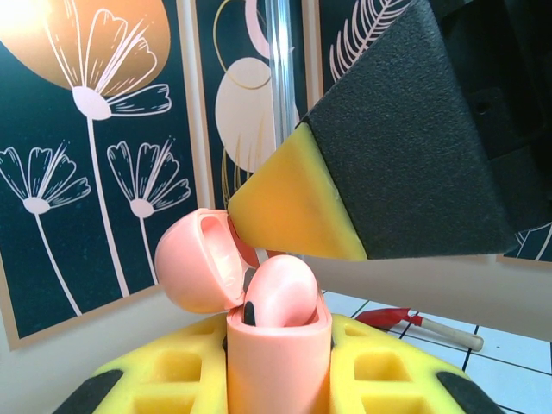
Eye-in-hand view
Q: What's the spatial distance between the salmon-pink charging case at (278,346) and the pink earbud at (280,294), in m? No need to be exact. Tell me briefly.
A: Roughly 0.01 meters in a straight line.
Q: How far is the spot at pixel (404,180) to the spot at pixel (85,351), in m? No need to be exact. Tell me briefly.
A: Best guess: 0.56 meters.
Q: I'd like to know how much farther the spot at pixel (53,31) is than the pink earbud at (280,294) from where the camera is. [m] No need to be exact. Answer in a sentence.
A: The spot at pixel (53,31) is farther by 0.38 meters.
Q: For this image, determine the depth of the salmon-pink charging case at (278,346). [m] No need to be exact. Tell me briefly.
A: Somewhere near 0.06 meters.
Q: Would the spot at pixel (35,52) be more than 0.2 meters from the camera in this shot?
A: Yes.
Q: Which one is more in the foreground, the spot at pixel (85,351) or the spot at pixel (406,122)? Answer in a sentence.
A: That would be the spot at pixel (406,122).
